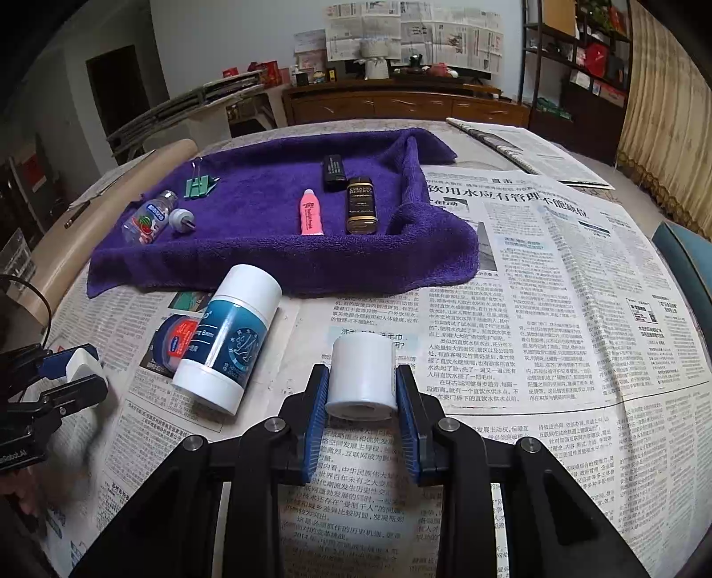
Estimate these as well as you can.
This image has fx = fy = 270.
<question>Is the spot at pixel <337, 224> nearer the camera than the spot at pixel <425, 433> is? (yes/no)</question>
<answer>no</answer>
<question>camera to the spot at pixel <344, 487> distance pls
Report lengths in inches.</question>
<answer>3.9 inches</answer>
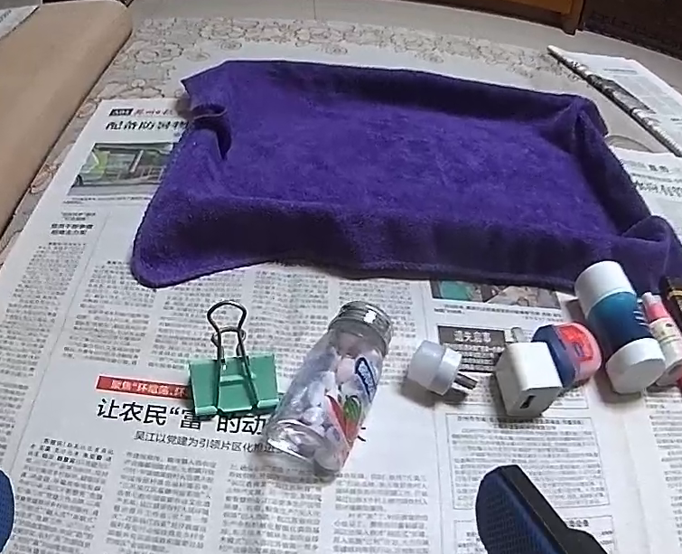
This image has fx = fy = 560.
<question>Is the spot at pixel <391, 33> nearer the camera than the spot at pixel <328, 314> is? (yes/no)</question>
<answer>no</answer>
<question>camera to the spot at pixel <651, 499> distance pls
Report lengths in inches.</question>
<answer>9.8 inches</answer>
